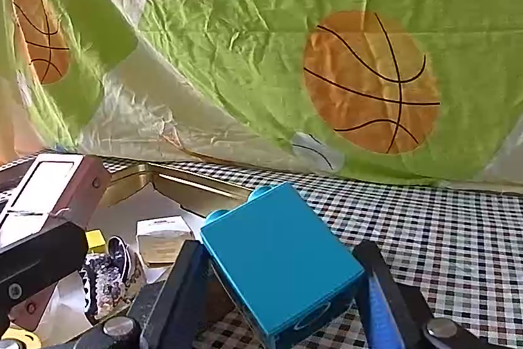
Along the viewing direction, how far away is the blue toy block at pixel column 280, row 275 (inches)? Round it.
4 in
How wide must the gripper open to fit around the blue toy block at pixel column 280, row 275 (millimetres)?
33 mm
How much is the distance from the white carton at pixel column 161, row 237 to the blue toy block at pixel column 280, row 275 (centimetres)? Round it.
19 cm
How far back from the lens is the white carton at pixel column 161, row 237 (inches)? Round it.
10 in
